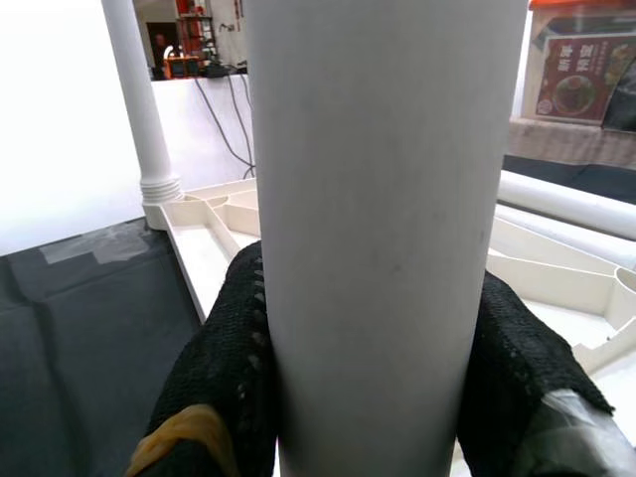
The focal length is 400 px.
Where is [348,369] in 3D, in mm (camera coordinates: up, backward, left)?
(-19, -57, -4)

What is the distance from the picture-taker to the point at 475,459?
0.06m

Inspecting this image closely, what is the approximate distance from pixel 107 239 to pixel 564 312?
1.688 feet

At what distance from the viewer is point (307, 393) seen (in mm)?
61

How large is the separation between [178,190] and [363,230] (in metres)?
0.53

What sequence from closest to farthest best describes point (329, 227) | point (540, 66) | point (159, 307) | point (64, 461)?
point (329, 227) < point (64, 461) < point (159, 307) < point (540, 66)

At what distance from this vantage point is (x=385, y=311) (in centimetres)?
5.4

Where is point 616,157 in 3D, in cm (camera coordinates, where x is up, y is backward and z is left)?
(17.2, -89.2, -65.9)

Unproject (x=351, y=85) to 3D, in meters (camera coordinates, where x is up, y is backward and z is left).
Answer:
(0.018, -0.048, -0.004)

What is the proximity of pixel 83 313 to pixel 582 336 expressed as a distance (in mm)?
424

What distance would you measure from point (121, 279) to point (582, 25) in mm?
1088

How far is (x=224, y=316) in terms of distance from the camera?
6.4 cm

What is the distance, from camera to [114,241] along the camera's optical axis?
52.1 cm

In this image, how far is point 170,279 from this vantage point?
434 millimetres

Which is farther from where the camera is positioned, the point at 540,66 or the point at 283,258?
the point at 540,66

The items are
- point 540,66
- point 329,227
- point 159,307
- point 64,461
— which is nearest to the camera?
point 329,227

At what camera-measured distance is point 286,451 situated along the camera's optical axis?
7.0 cm

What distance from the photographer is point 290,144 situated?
52 millimetres

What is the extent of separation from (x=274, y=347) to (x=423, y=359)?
0.88 inches

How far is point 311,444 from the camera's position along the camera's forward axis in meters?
0.07

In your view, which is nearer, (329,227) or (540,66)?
(329,227)

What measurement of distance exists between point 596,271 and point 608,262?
0.038 feet

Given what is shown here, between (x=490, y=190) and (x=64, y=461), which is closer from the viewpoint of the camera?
(x=490, y=190)
